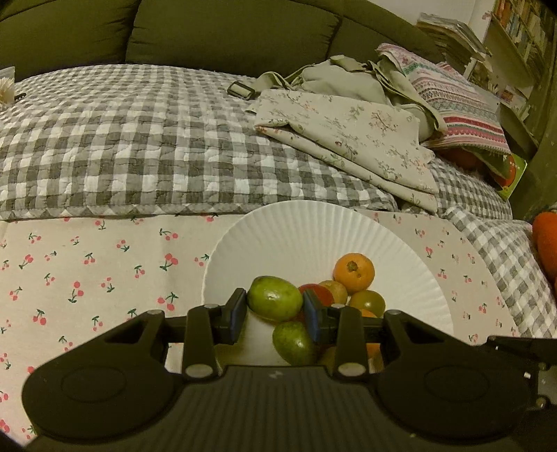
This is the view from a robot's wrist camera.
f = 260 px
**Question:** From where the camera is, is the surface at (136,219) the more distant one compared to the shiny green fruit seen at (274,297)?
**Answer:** yes

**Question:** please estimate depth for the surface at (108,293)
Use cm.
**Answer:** 16.9 cm

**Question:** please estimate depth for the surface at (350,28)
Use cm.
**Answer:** 60.0 cm

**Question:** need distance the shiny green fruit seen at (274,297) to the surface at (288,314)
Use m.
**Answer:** 0.014 m

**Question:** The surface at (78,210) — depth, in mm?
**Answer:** 200 mm

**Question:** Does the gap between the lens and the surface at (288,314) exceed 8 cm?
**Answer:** yes

